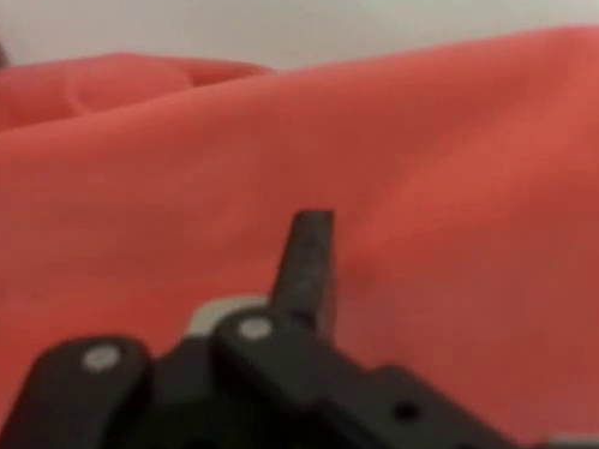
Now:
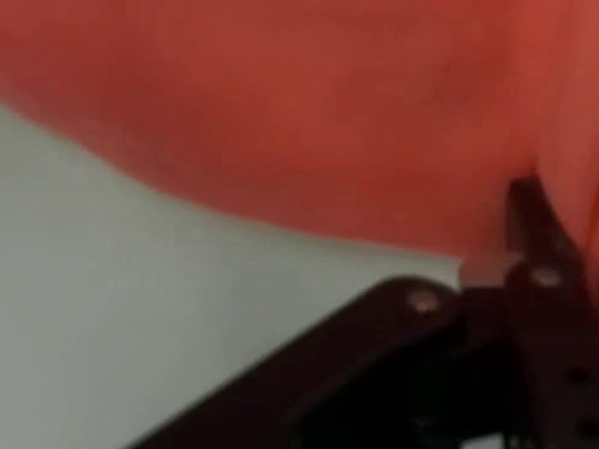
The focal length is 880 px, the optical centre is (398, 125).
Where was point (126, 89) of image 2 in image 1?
hidden
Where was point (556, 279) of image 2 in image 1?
on the gripper
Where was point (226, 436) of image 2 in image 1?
on the gripper
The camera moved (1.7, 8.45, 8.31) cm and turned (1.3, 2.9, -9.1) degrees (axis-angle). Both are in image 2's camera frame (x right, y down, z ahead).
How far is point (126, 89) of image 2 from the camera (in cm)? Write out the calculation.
In image 1: hidden, so can't triangulate
Depth by eye ≈ 16.2 cm
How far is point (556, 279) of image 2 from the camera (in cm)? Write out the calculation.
In image 1: it moves with the camera, so can't triangulate
Depth by eye ≈ 12.6 cm
